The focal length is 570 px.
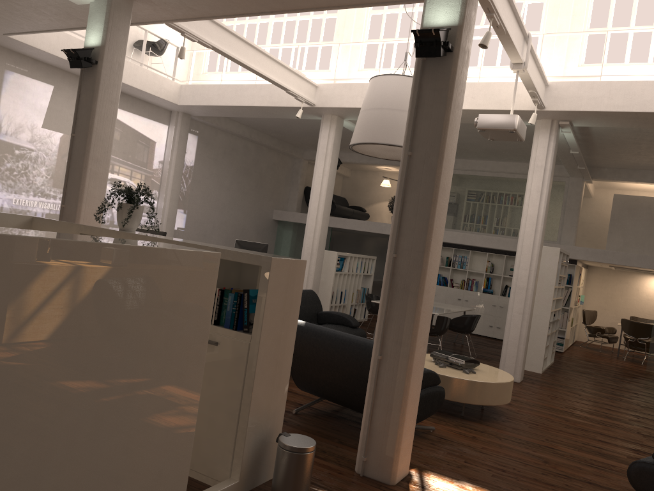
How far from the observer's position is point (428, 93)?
519 cm

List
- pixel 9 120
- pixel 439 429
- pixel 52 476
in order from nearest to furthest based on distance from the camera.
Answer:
pixel 52 476 < pixel 439 429 < pixel 9 120

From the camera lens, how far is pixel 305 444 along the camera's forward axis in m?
4.55

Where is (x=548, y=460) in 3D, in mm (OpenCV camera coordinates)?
(2525, 2452, 6463)

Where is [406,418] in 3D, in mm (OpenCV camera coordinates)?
(725, 1574, 5162)

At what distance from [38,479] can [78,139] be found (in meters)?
5.57

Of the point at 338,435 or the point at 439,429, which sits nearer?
the point at 338,435

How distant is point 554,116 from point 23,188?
10.8 m

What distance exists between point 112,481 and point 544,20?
447 inches

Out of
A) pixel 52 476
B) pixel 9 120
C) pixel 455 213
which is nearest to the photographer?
pixel 52 476

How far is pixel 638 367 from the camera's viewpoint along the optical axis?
600 inches

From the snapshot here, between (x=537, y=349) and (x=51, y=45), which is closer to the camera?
(x=51, y=45)

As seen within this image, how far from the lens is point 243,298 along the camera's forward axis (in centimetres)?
461

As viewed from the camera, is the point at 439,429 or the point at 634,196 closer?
the point at 439,429

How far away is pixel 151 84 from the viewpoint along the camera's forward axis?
13.5 metres

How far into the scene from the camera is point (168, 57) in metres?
15.1

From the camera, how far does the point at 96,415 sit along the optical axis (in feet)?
10.4

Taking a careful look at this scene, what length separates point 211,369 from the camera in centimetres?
466

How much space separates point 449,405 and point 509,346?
2.99 m

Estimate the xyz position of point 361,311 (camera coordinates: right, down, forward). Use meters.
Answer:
(0.95, 1.81, 15.51)

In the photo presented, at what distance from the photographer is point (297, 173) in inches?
822

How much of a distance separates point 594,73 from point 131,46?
1053 centimetres

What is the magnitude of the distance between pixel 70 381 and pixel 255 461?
6.91 feet
